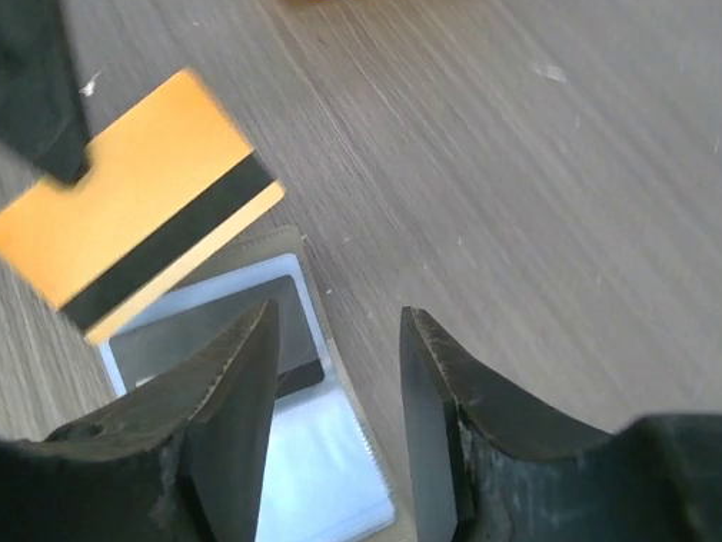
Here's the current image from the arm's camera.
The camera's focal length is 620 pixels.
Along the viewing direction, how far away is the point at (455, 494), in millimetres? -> That's 75 mm.
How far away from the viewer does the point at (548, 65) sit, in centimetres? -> The point at (548, 65) sits about 40.8 cm away.
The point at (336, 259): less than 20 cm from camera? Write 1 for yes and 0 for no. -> 0
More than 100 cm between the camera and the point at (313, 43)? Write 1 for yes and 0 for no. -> 0
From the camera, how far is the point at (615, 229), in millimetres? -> Somewhere near 356 mm.
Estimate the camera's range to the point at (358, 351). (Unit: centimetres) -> Roughly 31.1 cm from the viewpoint.
